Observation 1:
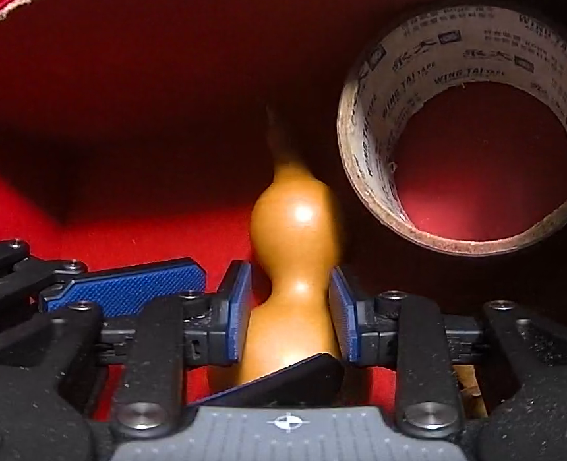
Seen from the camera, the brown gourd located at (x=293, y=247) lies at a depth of 151 mm.
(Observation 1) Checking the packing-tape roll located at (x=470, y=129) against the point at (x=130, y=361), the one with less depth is the point at (x=130, y=361).
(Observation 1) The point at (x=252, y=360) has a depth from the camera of 128 mm.
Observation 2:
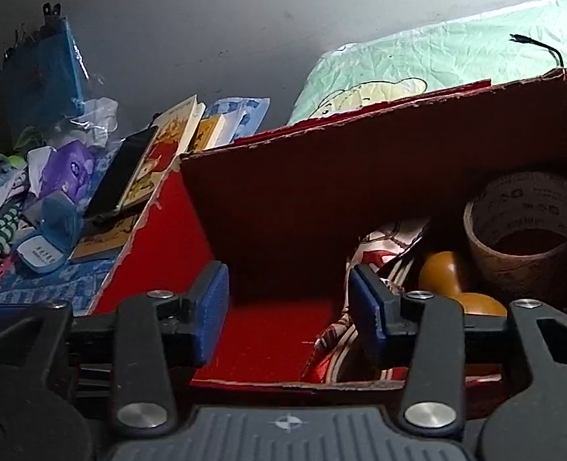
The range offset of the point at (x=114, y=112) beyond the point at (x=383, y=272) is 545 mm.
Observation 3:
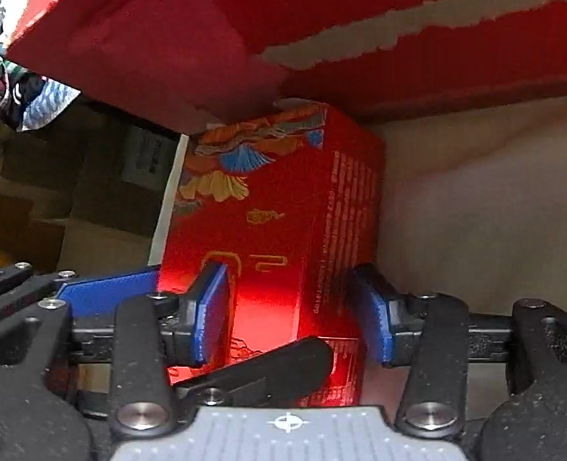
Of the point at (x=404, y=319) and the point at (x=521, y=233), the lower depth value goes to the point at (x=404, y=319).
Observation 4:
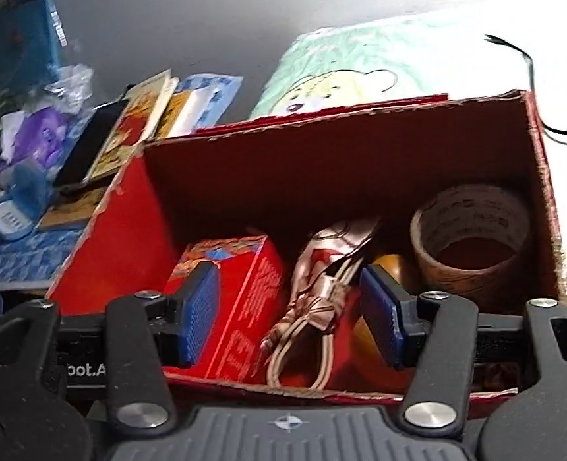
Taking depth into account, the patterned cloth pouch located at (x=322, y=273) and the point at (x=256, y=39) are 547 mm apart.
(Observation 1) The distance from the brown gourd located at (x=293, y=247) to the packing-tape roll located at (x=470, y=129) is 94 mm.
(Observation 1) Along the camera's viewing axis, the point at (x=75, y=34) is 155 mm out.
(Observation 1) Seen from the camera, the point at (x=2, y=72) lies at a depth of 179 mm.
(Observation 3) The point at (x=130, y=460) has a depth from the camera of 52 mm.
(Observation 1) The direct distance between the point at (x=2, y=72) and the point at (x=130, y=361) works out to 168 mm.
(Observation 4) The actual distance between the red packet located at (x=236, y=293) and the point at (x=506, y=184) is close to 203 mm.
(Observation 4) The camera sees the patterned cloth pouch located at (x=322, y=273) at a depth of 340 mm.
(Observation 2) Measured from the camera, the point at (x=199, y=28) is 765 mm away.
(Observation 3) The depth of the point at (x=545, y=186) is 140 mm.
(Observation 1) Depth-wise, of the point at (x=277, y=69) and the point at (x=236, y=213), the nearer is the point at (x=277, y=69).
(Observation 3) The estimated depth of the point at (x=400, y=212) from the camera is 178 mm.
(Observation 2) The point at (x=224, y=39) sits 766 mm from the camera.
